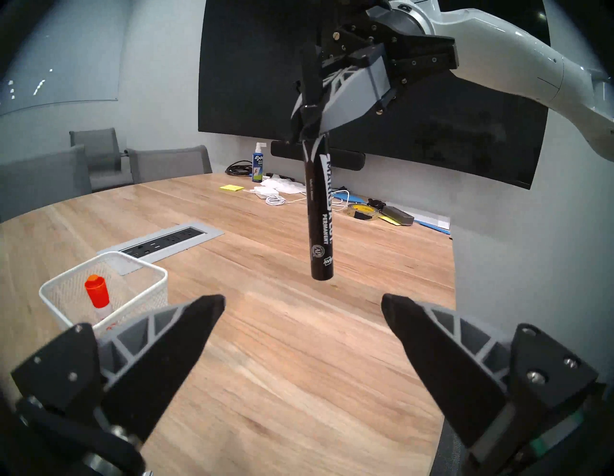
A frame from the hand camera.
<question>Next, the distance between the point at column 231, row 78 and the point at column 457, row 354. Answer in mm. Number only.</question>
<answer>1437</answer>
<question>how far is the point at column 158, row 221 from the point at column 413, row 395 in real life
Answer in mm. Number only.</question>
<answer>651</answer>
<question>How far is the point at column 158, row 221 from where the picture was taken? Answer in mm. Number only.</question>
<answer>580</answer>
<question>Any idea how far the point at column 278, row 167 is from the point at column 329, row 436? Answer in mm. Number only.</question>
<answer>1285</answer>
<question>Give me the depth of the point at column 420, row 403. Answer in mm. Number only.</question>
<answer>227</answer>
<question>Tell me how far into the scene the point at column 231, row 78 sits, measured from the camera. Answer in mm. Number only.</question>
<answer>1129</answer>
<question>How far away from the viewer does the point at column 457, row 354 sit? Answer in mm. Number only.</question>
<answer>64</answer>
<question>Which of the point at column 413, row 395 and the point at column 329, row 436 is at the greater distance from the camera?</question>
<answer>point at column 413, row 395</answer>
